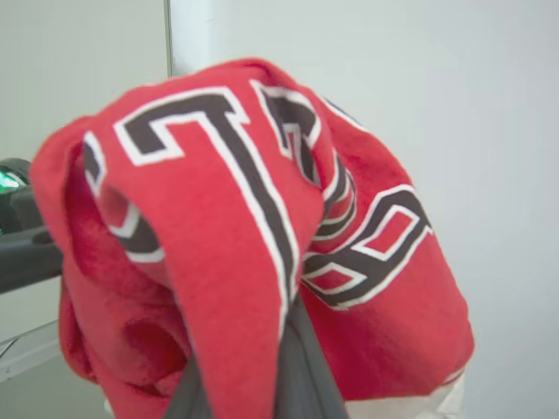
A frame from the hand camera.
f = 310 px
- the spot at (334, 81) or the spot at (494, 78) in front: spot at (494, 78)
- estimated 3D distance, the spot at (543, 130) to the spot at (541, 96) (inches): 1.9
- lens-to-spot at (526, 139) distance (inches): 18.6
